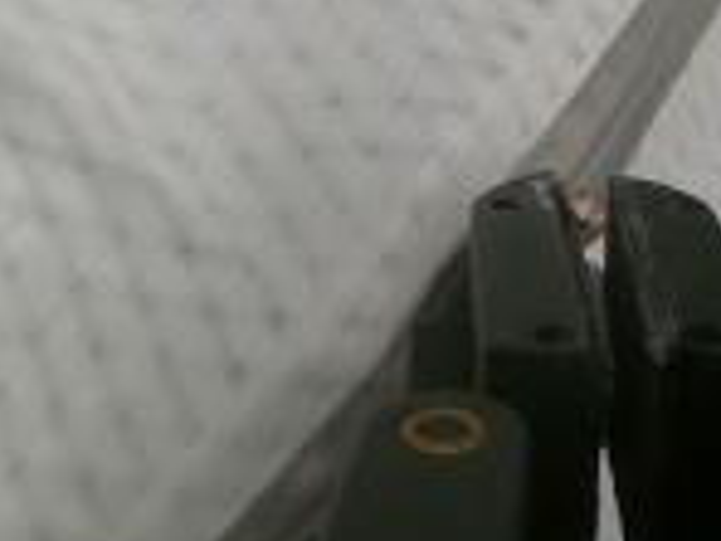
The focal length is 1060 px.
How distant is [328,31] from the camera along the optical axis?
0.132 m

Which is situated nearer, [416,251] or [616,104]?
[416,251]

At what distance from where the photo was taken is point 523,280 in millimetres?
89

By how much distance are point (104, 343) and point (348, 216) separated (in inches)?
1.15

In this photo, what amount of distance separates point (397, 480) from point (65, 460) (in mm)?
46

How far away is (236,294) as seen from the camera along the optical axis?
106 mm

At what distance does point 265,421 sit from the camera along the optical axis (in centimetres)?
10.4

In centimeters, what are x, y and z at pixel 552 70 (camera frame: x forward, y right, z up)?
(13.6, 2.5, 2.6)

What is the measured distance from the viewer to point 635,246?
3.61 inches

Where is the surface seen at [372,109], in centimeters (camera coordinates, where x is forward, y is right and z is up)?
(12.1, 0.2, 1.8)

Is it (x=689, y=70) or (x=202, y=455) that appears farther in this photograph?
(x=689, y=70)

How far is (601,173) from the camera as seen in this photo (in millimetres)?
137

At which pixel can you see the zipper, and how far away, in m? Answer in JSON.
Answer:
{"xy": [660, 46], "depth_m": 0.151}

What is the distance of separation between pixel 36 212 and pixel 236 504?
3.9 centimetres

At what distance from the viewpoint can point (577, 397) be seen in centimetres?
7.9

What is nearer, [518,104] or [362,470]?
[362,470]

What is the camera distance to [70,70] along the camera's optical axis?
121 mm
